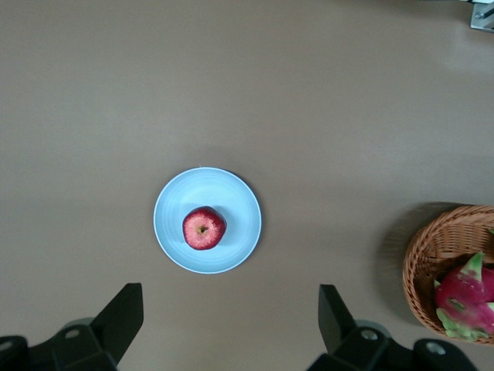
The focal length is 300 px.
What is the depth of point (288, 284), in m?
0.585
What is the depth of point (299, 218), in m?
0.571
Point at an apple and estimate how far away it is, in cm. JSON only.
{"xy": [203, 229], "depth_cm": 49.5}
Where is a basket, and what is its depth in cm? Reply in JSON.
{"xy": [432, 255], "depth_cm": 55.8}
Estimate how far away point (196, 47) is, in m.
0.541
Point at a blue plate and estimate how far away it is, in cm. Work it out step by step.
Pixel: (231, 198)
Endpoints: (153, 220), (262, 220)
Size in the image = 262 - 153 = 109 px
Actual size ≈ 20.0 cm
Distance from the camera = focal length * actual size / size in the image = 300 * 20.0 / 109 = 55.0 cm
